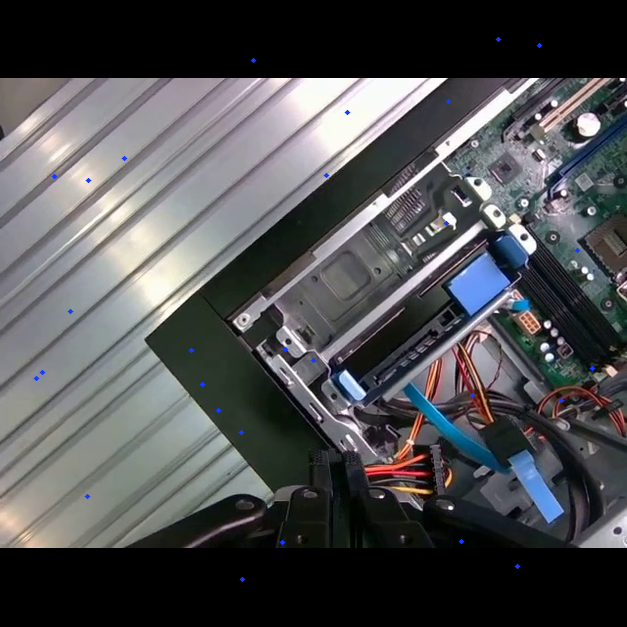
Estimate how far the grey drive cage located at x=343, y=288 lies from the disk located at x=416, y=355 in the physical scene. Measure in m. Straight line: 0.155 m.
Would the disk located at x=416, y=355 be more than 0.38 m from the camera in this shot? no
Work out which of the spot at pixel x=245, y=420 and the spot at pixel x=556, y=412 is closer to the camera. The spot at pixel x=245, y=420 is the nearer one.
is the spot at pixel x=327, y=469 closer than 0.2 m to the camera yes
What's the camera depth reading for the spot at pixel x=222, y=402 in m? It's 0.183 m away.
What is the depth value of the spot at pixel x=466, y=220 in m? 0.211 m or so.
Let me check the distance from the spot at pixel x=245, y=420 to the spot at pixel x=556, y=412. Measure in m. They're about 0.276 m apart.
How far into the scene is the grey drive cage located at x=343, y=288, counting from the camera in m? Around 0.350 m.
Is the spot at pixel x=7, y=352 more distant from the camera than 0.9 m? no
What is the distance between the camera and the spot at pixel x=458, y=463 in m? Somewhere near 0.346 m.
